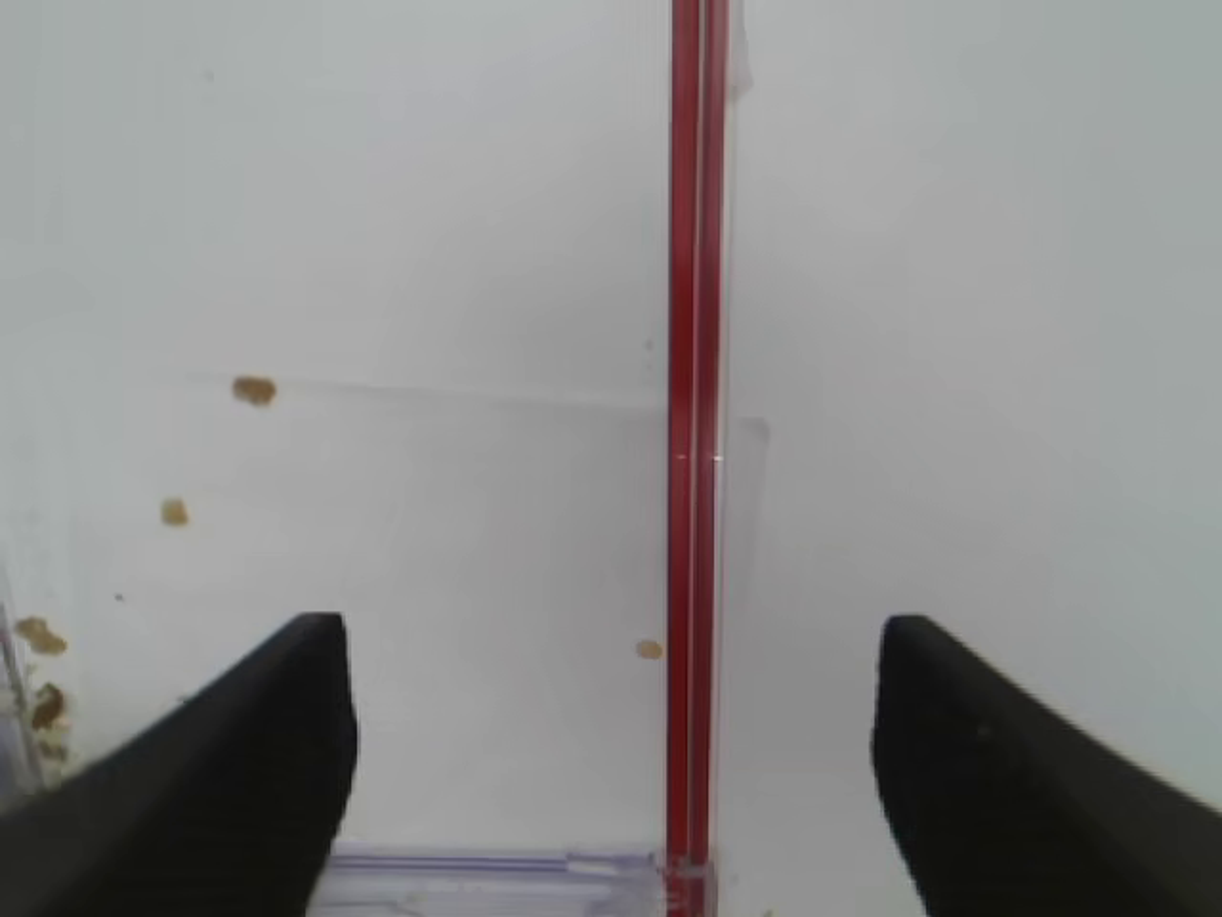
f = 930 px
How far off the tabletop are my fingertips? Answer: 0.087 m
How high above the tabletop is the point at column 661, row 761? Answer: 0.000 m
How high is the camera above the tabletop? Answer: 0.191 m
